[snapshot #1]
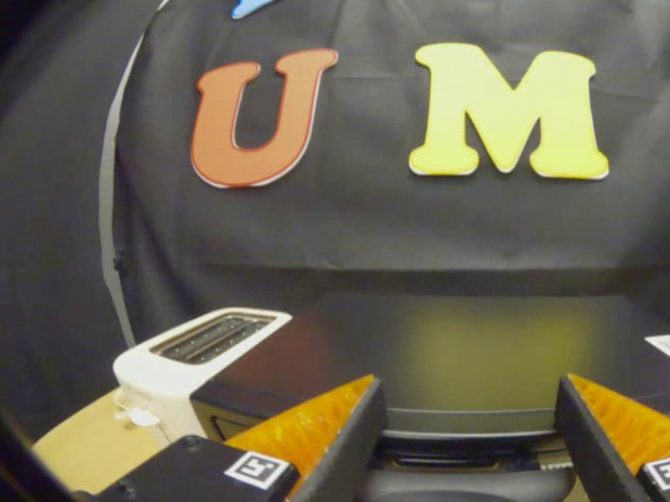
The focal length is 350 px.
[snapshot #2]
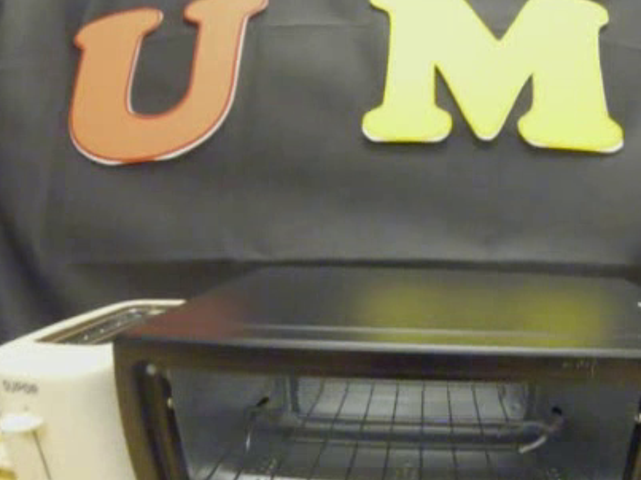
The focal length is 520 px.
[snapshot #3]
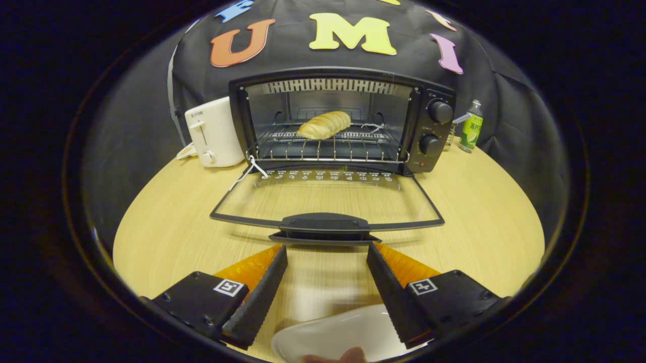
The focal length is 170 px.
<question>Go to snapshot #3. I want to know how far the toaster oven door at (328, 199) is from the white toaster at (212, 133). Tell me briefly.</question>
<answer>The distance is about 9.9 inches.</answer>
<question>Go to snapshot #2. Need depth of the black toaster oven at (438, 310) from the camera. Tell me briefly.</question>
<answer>It's about 10.5 inches away.</answer>
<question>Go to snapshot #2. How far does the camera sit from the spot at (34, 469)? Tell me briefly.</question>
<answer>It's roughly 11.2 inches from the lens.</answer>
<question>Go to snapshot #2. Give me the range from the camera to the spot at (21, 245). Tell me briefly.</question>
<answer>It's roughly 28.6 inches from the lens.</answer>
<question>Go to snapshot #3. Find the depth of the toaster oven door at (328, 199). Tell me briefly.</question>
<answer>Looks like 8.8 inches.</answer>
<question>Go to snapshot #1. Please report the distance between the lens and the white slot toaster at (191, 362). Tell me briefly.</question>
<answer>I'd say 11.0 inches.</answer>
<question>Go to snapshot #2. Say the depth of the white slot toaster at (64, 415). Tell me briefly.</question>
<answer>I'd say 10.8 inches.</answer>
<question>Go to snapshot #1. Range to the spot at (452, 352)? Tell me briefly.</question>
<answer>8.1 inches.</answer>
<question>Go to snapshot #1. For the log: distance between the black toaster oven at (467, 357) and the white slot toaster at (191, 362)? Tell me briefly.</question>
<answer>9.0 inches or so.</answer>
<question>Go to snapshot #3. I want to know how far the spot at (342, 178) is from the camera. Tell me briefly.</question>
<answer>Looks like 10.3 inches.</answer>
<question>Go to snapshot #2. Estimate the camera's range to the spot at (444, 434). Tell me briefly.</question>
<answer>Depth: 14.7 inches.</answer>
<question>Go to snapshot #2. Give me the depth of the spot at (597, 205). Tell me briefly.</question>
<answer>Looks like 23.6 inches.</answer>
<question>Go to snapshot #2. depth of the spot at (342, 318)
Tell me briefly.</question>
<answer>The depth is 9.8 inches.</answer>
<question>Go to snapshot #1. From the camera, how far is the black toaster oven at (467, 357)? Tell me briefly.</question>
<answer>The depth is 7.7 inches.</answer>
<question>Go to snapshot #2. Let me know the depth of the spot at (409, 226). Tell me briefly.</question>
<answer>Its depth is about 25.1 inches.</answer>
